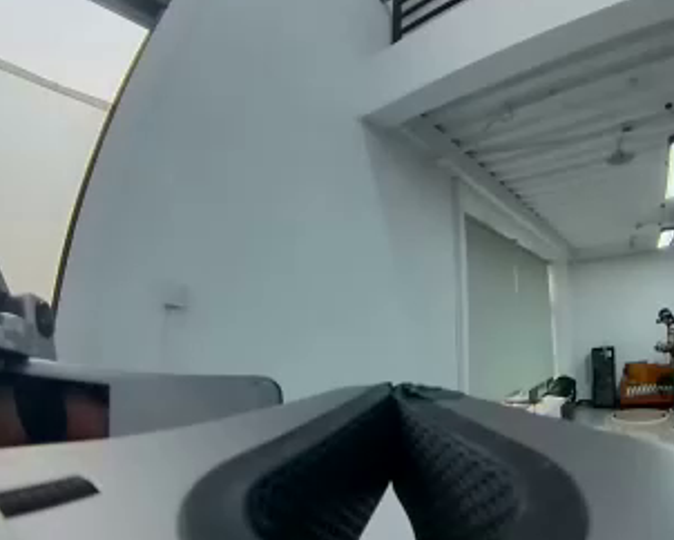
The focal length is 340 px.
- What's the depth of point (262, 271) in this frame? I need it in feet. Answer in JSON.
- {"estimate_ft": 4.5}
- What's the depth of point (579, 186) in this frame? I need it in feet. Answer in JSON.
- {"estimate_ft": 9.4}
- What's the depth of point (601, 177) in this frame? I need it in feet. Answer in JSON.
- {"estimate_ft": 8.6}
- What's the depth of point (275, 346) in this frame? I need it in feet. Answer in JSON.
- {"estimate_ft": 4.6}
- What's the depth of point (248, 105) in this frame? I need it in feet. Answer in JSON.
- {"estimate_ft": 4.5}
- What's the depth of point (262, 244) in this frame? I need it in feet. Answer in JSON.
- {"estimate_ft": 4.6}
- please estimate depth for point (434, 201)
I need it in feet. Answer in JSON.
- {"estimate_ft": 7.7}
